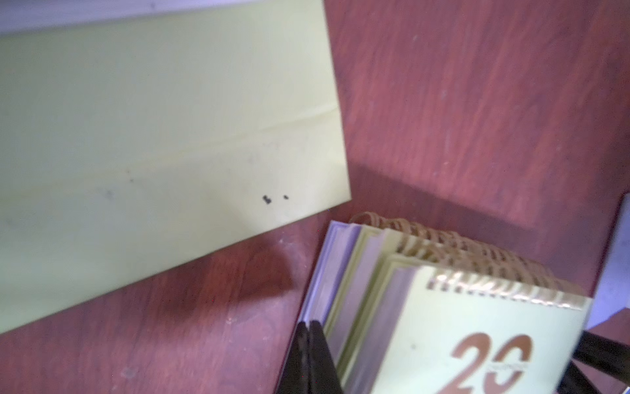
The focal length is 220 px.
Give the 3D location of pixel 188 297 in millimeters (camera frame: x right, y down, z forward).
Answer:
(-53, 40, 94)

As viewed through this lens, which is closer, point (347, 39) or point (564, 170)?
point (347, 39)

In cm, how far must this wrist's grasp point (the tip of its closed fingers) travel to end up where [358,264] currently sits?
3.1

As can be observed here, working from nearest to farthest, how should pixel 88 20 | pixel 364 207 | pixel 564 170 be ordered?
pixel 88 20
pixel 364 207
pixel 564 170

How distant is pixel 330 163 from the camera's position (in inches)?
3.88

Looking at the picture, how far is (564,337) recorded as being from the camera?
130 millimetres

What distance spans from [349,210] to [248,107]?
63 millimetres

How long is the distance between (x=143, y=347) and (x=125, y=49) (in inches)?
4.21

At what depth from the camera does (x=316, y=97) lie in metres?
0.09

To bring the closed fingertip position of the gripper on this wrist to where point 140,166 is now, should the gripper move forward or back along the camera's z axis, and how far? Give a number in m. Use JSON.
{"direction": "back", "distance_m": 0.019}

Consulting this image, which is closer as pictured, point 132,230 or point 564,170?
point 132,230

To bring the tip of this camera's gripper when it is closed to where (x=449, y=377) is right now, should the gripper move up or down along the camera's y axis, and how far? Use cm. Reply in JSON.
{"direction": "down", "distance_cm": 2.4}

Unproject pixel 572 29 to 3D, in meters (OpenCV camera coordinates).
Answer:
(0.153, -0.093, 0.130)

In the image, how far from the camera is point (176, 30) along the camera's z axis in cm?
7.0

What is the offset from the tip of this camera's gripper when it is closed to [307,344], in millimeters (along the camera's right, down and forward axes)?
(-2, -3, -18)

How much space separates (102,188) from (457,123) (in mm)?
160

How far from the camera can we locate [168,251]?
86 millimetres

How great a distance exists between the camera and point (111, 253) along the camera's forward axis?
80 millimetres

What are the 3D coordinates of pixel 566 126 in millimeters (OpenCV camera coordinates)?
(174, -46, 150)

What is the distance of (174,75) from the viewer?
0.240 feet

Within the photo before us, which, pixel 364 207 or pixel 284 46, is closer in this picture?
pixel 284 46

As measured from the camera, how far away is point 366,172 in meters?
0.11

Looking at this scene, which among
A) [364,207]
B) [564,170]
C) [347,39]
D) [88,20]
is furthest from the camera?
[564,170]

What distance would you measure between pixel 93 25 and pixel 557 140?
248 mm

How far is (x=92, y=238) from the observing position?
0.254 ft

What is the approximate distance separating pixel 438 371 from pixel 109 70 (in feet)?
0.52

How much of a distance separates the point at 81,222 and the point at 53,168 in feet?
0.06
